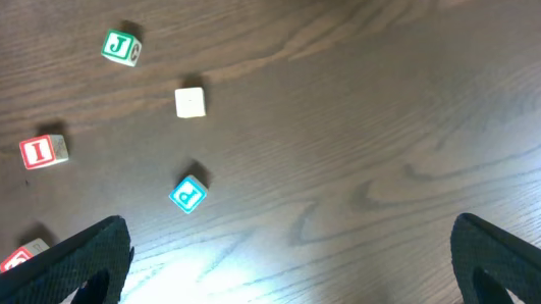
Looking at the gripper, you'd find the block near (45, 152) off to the left in this shot.
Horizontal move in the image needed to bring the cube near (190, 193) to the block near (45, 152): left.
